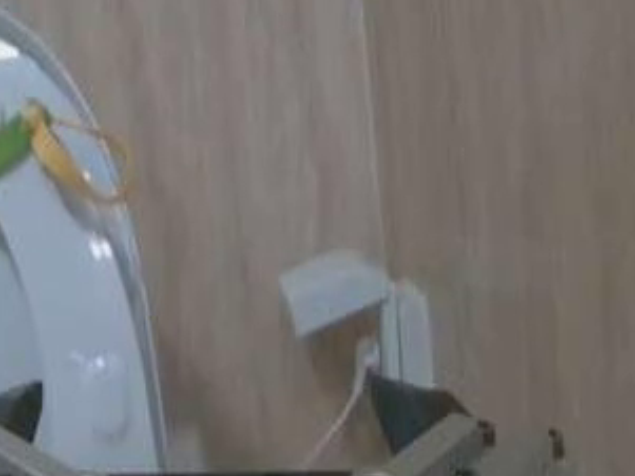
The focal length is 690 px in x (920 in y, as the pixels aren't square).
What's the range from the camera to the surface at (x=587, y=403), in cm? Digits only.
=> 51.9
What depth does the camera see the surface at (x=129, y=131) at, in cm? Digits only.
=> 86.6
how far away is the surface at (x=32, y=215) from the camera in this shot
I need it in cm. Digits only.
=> 52.5
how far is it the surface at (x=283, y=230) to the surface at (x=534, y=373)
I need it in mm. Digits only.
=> 412
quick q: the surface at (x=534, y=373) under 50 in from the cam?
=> yes
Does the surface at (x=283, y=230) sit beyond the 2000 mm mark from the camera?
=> no
